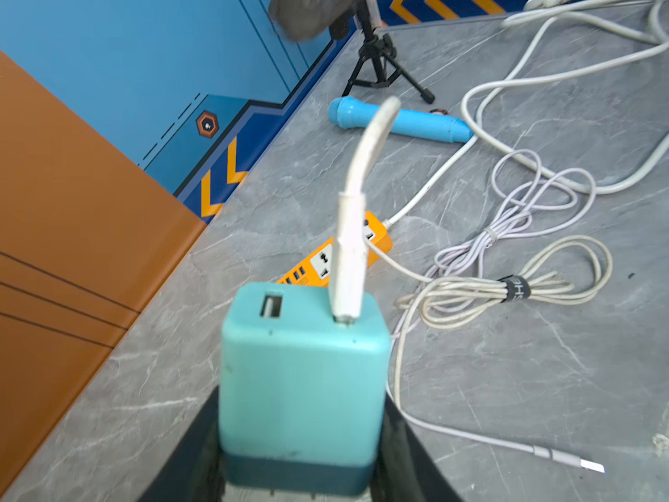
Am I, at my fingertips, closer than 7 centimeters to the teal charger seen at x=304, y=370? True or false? true
